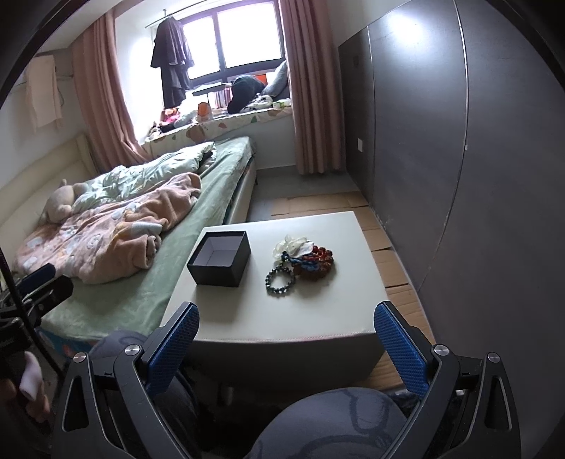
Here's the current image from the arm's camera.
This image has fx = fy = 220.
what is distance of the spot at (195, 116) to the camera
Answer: 210.8 cm.
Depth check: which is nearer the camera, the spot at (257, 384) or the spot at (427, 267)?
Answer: The spot at (257, 384).
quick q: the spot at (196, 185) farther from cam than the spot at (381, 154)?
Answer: No.
